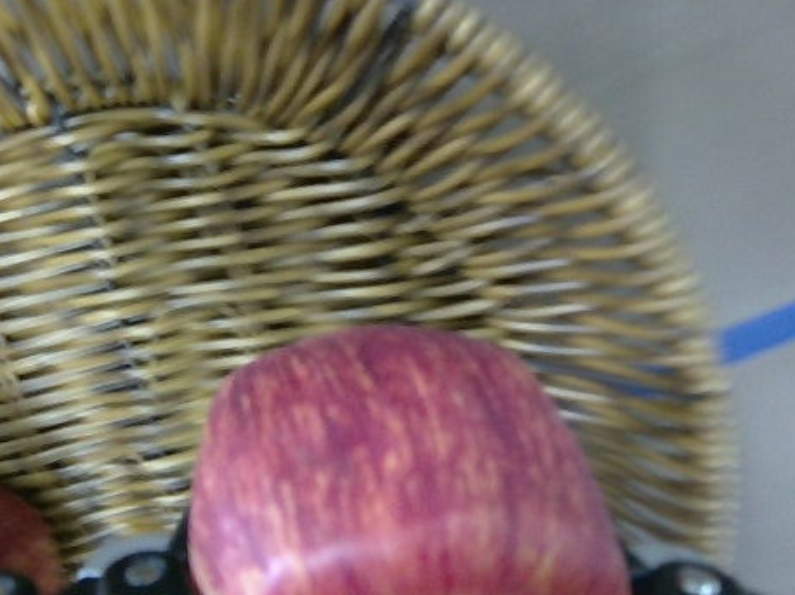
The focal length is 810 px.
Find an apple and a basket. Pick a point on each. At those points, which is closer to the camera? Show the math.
Apple: at (396, 493), depth: about 10.1 cm
Basket: at (68, 163), depth: about 19.4 cm
Compare the depths: 10.1 < 19.4
Closer: apple
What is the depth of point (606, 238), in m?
0.173
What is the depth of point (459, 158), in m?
0.181
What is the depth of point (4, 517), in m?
0.196
